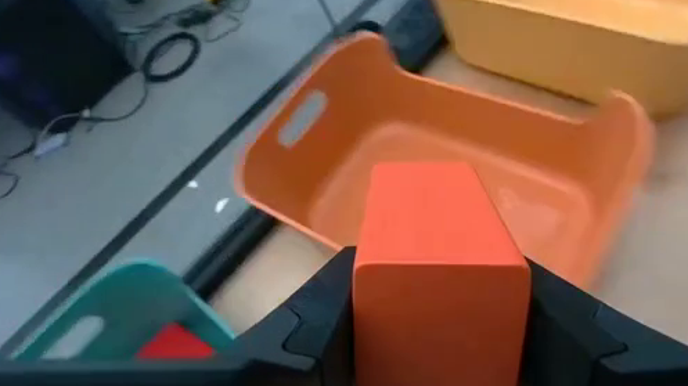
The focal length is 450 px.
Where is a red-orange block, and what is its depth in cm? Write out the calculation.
Location: (440, 269)
Edges: (353, 282), (529, 282)
Size in the image = 529 - 353 = 176 px
Physical size ≈ 3.0 cm
Distance = focal length * physical size / size in the image = 450 * 3.0 / 176 = 7.7 cm
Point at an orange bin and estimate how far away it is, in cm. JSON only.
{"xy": [367, 115], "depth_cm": 34.1}
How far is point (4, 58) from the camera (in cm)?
172.2
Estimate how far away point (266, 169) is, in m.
0.287
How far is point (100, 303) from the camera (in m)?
0.255
